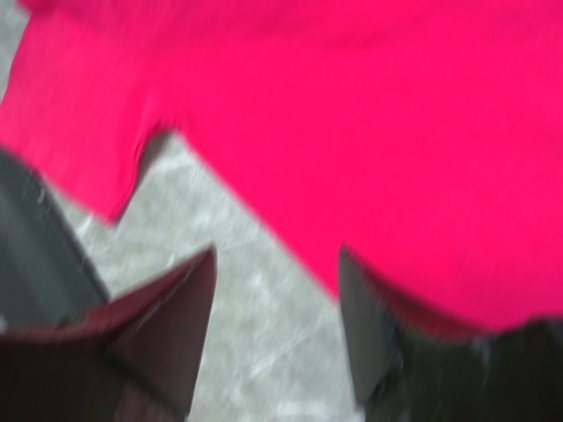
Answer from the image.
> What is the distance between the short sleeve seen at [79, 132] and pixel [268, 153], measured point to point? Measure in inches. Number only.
7.1
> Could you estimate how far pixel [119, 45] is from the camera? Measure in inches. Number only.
12.2
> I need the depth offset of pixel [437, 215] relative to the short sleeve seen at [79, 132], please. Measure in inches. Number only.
-3.2
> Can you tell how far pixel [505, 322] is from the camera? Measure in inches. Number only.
9.3
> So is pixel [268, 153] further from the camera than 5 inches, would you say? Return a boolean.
True
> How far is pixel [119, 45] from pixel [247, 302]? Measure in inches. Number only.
9.7
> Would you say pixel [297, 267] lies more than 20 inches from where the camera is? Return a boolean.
False
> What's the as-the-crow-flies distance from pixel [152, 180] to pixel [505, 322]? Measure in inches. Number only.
11.4
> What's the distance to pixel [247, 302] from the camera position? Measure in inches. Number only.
11.4
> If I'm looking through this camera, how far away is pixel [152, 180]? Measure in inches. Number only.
12.2
